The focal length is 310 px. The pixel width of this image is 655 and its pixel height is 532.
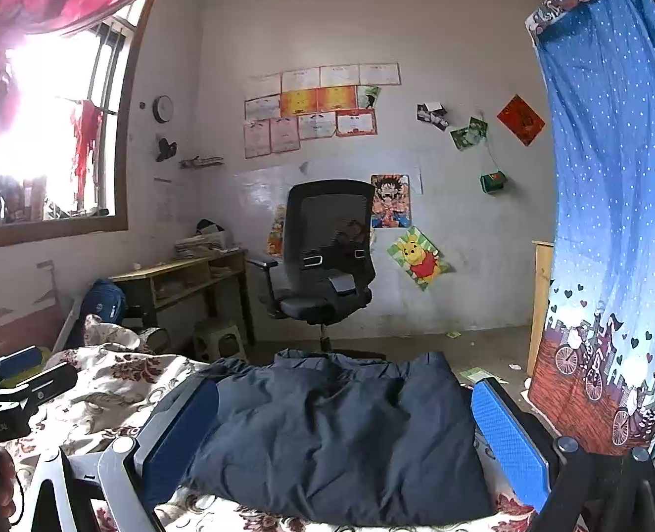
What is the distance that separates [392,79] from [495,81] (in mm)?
844

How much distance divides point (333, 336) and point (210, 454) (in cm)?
189.6

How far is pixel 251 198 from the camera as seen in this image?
7.053ft

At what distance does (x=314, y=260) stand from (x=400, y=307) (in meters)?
1.08

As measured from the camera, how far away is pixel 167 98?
1.66 m

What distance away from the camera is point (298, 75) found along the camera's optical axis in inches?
78.12

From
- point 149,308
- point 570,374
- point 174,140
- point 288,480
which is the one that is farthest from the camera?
point 174,140

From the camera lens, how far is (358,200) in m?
1.32

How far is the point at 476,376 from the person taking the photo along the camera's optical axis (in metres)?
1.44

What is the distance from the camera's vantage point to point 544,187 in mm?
1842

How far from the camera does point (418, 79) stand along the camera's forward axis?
1.88m

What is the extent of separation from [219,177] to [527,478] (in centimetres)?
239.0

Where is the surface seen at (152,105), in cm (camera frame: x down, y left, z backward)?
(-107.0, 114.7, -154.2)

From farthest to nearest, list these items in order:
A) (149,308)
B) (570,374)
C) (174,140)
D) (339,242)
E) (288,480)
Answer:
(174,140) → (339,242) → (149,308) → (570,374) → (288,480)

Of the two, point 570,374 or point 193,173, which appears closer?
point 570,374

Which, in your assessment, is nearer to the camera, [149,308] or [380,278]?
[149,308]

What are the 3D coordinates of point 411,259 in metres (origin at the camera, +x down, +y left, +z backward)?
(-0.051, -0.583, -2.068)

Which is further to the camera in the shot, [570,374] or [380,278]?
[380,278]

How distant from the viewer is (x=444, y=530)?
9.59 inches

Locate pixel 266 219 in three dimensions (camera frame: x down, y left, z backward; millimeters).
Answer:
(-341, 443, -2159)

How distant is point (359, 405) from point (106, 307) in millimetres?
1064

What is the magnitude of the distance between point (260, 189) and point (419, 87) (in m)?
1.39

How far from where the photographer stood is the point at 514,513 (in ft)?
0.70
